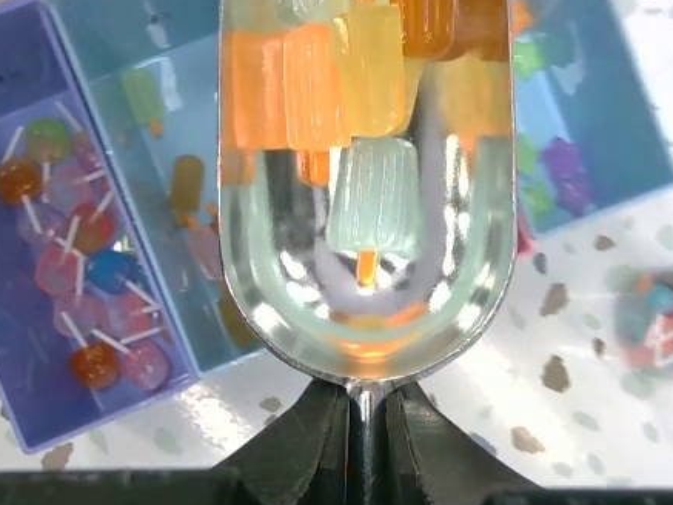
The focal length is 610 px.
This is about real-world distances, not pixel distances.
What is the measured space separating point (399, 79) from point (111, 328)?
235mm

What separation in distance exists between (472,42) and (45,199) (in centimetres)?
26.1

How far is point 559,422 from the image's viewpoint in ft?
1.026

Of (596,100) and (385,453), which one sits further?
(596,100)

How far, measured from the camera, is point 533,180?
0.324m

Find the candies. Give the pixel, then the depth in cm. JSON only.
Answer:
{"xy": [330, 90], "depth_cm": 11.4}

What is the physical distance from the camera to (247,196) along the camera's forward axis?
115 millimetres

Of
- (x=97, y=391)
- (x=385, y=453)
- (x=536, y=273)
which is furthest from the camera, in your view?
(x=536, y=273)

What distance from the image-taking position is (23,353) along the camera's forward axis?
0.880ft

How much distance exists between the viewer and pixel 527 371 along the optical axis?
0.315 meters

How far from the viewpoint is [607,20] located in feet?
0.918

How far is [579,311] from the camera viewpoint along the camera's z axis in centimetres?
31.9

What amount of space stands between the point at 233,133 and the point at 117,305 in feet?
0.699

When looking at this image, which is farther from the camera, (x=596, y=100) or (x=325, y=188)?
(x=596, y=100)

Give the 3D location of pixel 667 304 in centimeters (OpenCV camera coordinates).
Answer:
(16.4, 2.5, 28.8)

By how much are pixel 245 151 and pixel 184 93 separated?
225 mm

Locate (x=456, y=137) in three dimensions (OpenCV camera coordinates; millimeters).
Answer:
(23, -21, 115)

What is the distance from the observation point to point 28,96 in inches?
12.17
